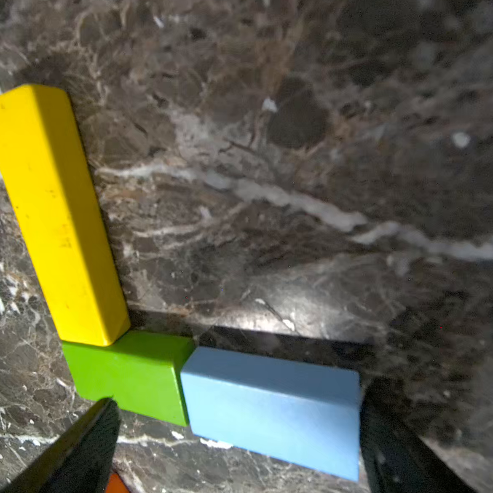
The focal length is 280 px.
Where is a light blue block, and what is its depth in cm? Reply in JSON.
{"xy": [278, 407], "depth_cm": 8.8}
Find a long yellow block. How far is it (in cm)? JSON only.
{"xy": [28, 119], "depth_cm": 9.0}
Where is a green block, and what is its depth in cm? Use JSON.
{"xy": [129, 371], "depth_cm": 11.0}
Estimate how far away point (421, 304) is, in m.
0.077
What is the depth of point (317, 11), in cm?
6.5
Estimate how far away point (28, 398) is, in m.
0.187
